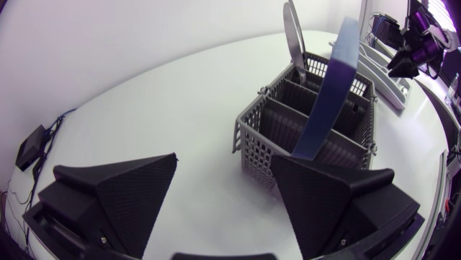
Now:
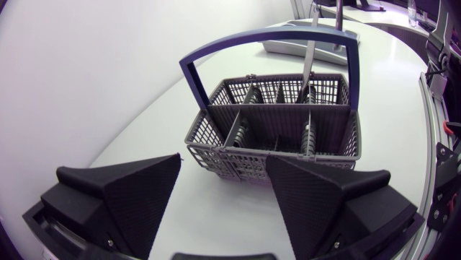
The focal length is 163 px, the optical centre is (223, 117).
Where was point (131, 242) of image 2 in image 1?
on the gripper
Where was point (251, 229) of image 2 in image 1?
hidden
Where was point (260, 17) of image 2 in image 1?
[323, 19]
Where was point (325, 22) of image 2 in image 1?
[381, 57]
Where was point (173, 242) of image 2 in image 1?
[203, 242]
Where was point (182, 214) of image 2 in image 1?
[224, 209]
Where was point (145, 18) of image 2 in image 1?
out of view
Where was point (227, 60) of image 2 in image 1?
hidden
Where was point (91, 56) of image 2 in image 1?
out of view
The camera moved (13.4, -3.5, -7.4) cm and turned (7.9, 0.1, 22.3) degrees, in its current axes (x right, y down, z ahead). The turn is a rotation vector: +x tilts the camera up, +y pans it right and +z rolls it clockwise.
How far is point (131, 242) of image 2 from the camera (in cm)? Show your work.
Same point in image 1: it moves with the camera, so can't triangulate
Estimated depth ≈ 4.5 cm
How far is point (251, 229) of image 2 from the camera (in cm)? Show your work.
Same point in image 1: hidden, so can't triangulate
Estimated depth ≈ 20.7 cm
